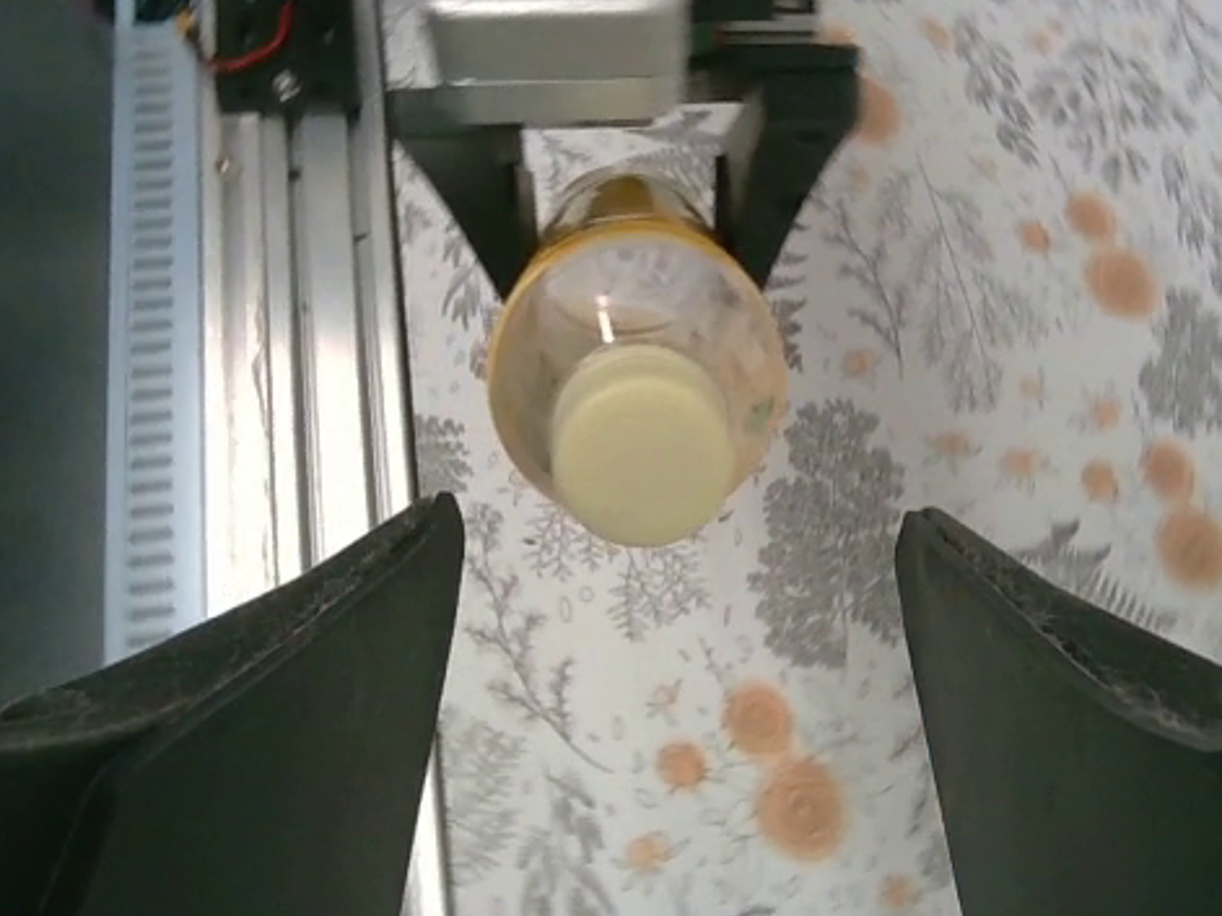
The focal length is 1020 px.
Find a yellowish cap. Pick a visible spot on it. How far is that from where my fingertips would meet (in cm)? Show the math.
Where the fingertips would meet: at (678, 527), depth ~ 14.9 cm
Yellowish cap: at (649, 445), depth ~ 16.2 cm
Forward = object depth - fingertip depth = 16.2 - 14.9 = 1.3 cm
Right of the fingertips ~ -0.5 cm
Down from the fingertips ~ -1.1 cm
Total distance = sqrt(forward**2 + right**2 + down**2) = sqrt(1.3**2 + (-0.5)**2 + (-1.1)**2) = 1.8 cm
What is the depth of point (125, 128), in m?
0.506
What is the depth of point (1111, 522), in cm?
50.5
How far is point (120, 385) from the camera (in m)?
0.461
